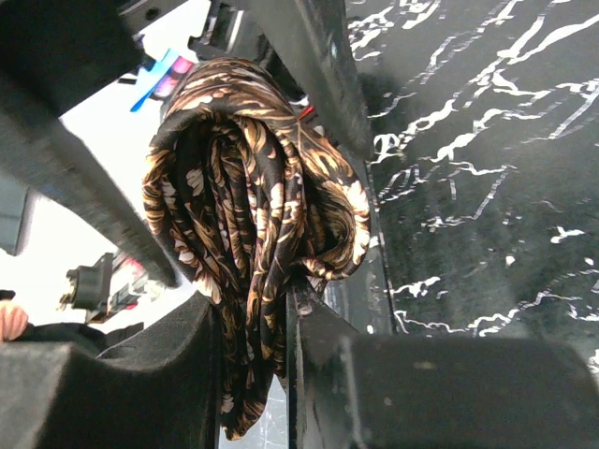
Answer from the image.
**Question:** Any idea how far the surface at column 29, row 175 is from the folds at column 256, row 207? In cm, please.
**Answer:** Approximately 6 cm

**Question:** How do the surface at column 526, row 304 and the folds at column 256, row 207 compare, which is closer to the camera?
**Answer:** The folds at column 256, row 207

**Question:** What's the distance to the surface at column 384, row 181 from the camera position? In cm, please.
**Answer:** Approximately 37 cm

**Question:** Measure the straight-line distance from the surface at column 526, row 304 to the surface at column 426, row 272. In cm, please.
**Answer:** Approximately 7 cm

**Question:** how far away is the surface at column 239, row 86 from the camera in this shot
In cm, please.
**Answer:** Approximately 10 cm

